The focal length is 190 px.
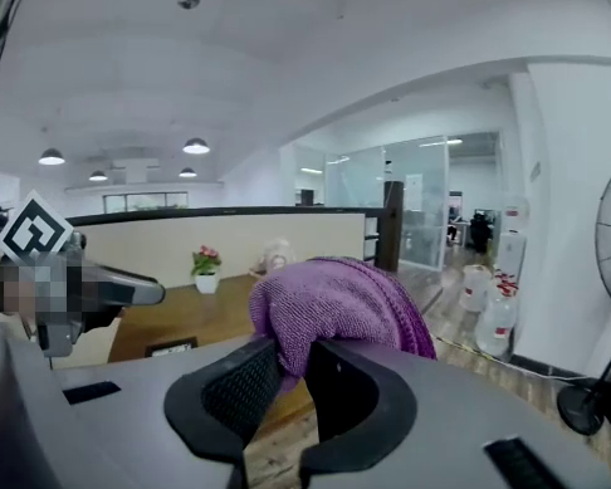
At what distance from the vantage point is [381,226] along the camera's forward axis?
5.346 feet

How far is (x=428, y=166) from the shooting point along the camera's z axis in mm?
3067

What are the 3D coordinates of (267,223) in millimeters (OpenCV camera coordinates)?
(-172, -96, 834)

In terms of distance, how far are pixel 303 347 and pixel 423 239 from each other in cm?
393.7

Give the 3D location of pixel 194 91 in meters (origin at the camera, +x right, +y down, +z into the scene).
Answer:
(-2.167, -3.040, 2.734)

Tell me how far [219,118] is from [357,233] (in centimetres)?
465.5

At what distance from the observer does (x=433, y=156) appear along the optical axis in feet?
9.693

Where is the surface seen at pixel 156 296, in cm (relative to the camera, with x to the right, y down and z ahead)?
(-17.0, 6.1, 17.8)

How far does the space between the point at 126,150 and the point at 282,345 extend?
6650mm

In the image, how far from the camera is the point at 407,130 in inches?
121.79

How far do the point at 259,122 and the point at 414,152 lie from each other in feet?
10.334

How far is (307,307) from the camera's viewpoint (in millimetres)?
91

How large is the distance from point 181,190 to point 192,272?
6048mm

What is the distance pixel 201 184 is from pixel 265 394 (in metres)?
6.331

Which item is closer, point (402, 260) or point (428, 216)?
point (428, 216)

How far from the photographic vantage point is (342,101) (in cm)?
185.8

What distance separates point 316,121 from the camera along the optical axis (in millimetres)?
2319

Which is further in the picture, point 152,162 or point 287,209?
point 152,162

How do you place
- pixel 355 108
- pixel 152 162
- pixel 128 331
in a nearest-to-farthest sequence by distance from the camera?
pixel 128 331, pixel 355 108, pixel 152 162

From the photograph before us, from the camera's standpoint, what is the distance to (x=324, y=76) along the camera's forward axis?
6.443 ft

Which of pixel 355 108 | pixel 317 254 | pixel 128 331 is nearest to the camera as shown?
pixel 128 331

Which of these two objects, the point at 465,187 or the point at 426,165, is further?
the point at 465,187

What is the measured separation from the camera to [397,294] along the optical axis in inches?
4.11
